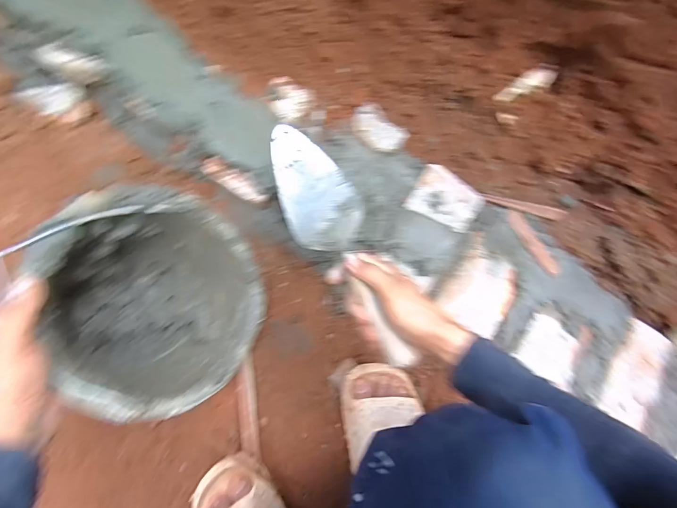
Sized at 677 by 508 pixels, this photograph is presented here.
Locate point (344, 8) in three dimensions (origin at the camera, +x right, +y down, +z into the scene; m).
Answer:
(0.010, -0.383, 0.567)

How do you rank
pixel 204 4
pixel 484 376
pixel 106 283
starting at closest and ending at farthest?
1. pixel 484 376
2. pixel 106 283
3. pixel 204 4

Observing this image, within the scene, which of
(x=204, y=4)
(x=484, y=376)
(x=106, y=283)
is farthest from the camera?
(x=204, y=4)

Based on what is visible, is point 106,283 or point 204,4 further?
point 204,4

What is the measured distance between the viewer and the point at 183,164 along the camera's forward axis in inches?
23.01

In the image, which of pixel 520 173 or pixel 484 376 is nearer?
pixel 484 376

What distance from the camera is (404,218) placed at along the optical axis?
1.837 feet

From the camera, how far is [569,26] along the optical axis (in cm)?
45.5

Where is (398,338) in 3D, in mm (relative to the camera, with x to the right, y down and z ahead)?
(65, 92, 394)

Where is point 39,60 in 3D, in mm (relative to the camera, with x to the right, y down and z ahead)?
(-475, -307, 577)

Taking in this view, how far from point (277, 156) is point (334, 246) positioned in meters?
0.133

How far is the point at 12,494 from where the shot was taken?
282 mm

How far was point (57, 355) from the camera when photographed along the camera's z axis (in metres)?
0.335

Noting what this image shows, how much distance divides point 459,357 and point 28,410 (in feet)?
1.289

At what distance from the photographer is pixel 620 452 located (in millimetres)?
299

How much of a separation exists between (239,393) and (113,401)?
0.731 ft

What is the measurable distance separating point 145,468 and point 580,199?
0.800m

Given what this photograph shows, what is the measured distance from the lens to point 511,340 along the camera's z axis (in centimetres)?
59.1

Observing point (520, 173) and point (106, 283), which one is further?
point (520, 173)

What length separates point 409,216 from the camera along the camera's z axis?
567 mm

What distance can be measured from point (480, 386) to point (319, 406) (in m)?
0.309

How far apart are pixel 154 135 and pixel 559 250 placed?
2.251ft

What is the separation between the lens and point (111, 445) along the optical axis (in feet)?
1.764
